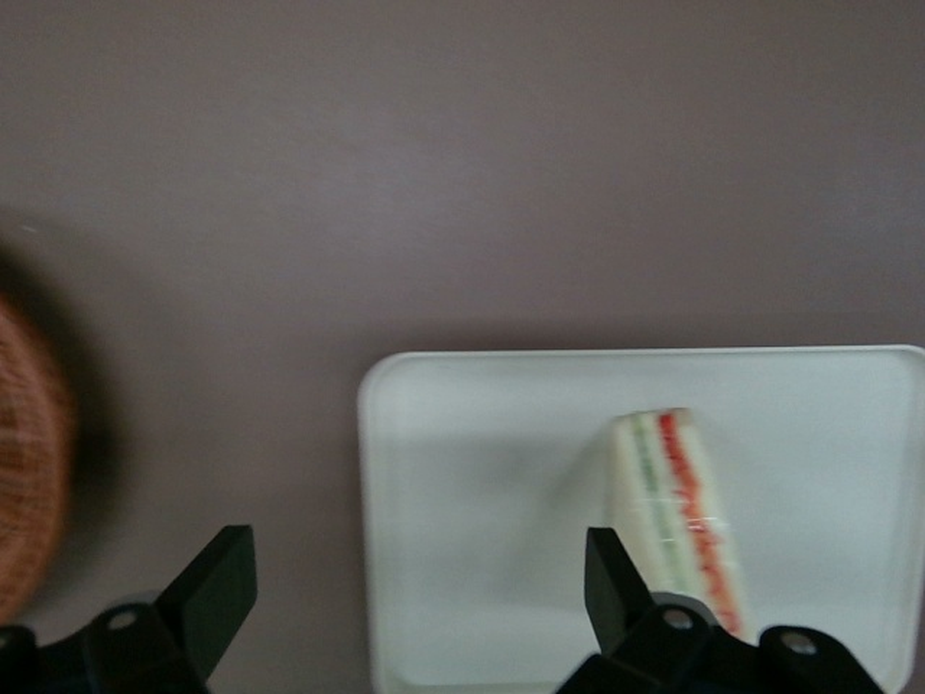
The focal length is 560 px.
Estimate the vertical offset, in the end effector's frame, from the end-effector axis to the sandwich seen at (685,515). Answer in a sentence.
The TCP, moving up or down in gripper coordinates to center on the sandwich seen at (685,515), needs to go 5.4cm down.
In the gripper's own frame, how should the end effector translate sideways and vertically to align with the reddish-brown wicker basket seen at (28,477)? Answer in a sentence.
The in-plane displacement from the gripper axis to the reddish-brown wicker basket seen at (28,477) amounts to 26.3cm to the left and 5.6cm down.
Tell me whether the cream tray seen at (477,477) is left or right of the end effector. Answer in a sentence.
Aligning the TCP with the cream tray seen at (477,477) requires a shift to the right.
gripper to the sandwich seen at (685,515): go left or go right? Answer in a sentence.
With the gripper as reference, the sandwich seen at (685,515) sits to the right.
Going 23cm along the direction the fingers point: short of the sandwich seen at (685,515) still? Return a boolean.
false
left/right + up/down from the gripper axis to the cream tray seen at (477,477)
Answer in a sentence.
To line the gripper up with the cream tray seen at (477,477) in its own frame, it should move 2.1cm to the right and 6.3cm down.
